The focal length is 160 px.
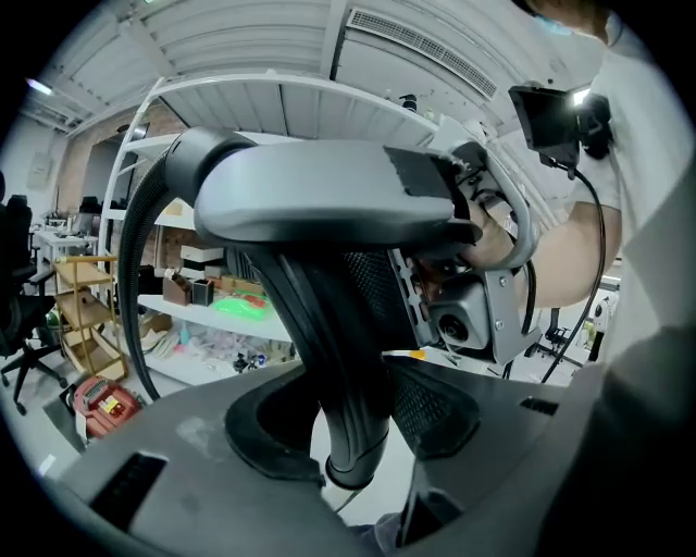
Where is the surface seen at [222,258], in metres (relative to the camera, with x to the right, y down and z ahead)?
(-1.002, -0.148, 1.062)

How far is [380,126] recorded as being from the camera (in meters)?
0.837

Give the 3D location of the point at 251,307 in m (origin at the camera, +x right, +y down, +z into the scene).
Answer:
(-0.486, 0.142, 0.708)

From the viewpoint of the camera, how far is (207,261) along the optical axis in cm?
90.5

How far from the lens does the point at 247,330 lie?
2.141ft

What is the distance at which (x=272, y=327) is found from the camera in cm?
70.5

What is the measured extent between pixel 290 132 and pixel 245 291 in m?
1.265

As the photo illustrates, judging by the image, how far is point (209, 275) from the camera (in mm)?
888

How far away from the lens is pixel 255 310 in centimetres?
70.6

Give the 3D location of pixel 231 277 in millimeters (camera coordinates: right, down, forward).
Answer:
(-806, 2, 940)

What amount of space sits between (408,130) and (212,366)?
186.7 centimetres

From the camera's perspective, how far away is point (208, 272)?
2.906 feet

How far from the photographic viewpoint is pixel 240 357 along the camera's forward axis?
0.804 meters

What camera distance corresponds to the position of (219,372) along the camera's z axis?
2.316ft
